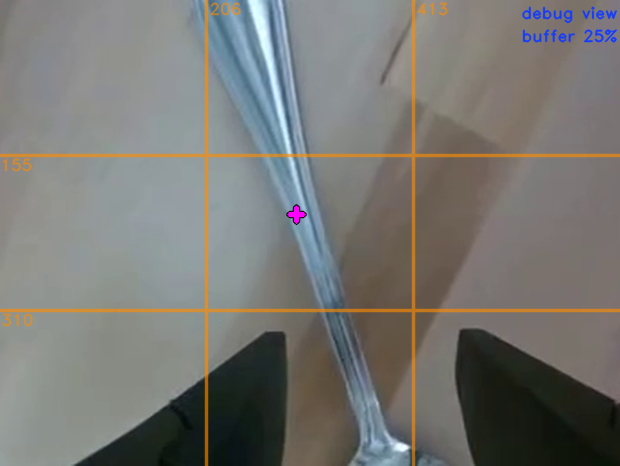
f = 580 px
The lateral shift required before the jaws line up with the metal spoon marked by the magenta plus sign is 1.8 centimetres left.
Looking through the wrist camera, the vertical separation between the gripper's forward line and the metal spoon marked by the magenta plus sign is 1.7 centimetres up.
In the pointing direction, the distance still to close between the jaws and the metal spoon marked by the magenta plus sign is 4.0 centimetres.
